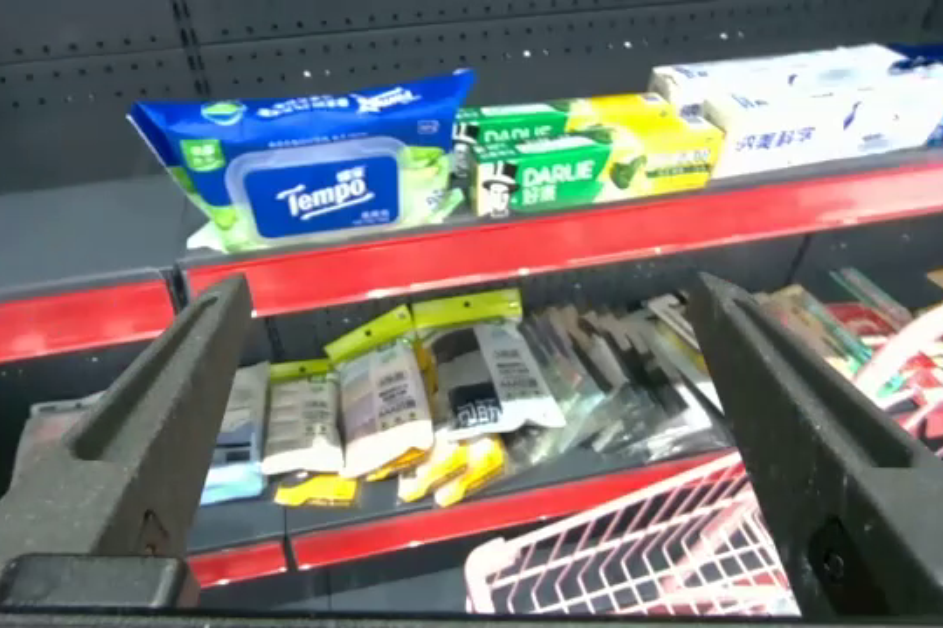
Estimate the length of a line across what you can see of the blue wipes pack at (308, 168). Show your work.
True span ≈ 9.8 cm
Edge pixels: (301, 99), (316, 239)
Apparent span = √((316 - 301)² + (239 - 99)²) = 141 px
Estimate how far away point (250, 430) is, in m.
0.752
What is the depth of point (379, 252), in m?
0.431
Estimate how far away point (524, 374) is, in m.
0.874
